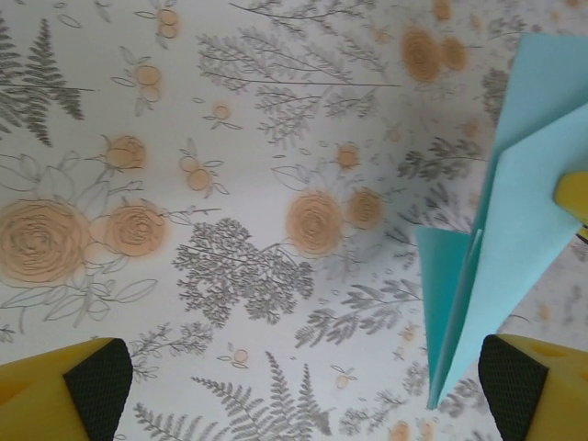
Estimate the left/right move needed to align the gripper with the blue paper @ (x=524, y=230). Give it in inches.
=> Right 4.1 inches.
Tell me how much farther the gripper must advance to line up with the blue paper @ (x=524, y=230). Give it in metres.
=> 0.077 metres.
